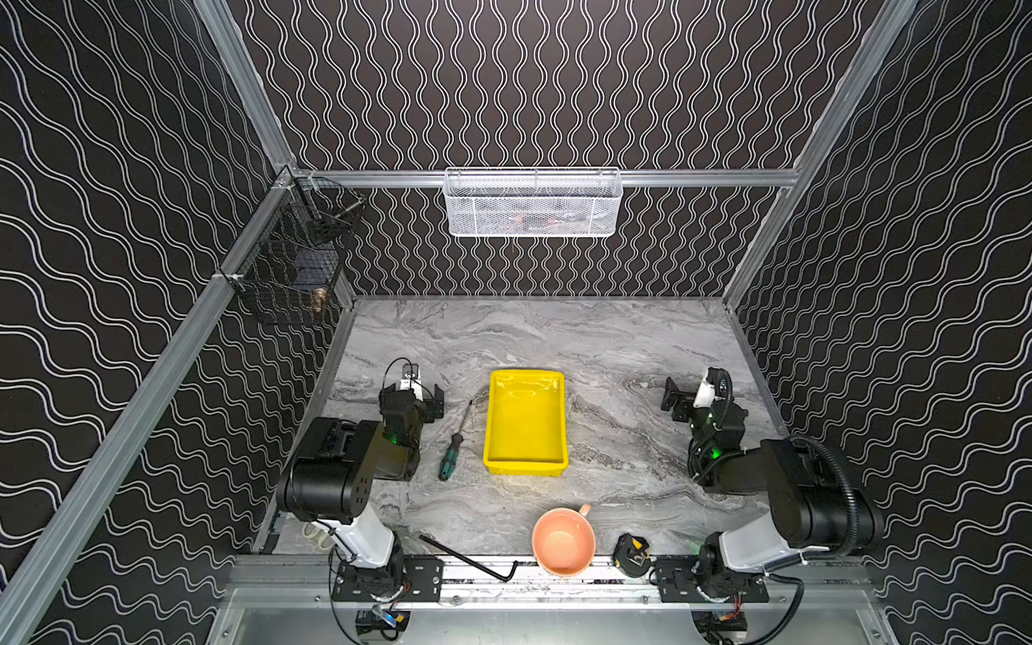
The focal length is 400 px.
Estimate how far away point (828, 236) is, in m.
0.874
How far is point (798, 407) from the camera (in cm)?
96.4
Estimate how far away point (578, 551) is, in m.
0.787
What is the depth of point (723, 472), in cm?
67.8
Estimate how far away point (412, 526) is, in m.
0.827
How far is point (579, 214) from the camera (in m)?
0.977
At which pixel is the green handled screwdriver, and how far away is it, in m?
(449, 460), 0.884 m
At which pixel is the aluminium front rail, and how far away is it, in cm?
(827, 584), 76.8 cm
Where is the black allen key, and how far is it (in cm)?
(505, 579), 76.2 cm
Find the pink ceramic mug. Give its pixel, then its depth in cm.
(564, 538), 80.0 cm
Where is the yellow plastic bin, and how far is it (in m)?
(527, 410), 0.990 m
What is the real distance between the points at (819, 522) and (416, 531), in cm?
68.2
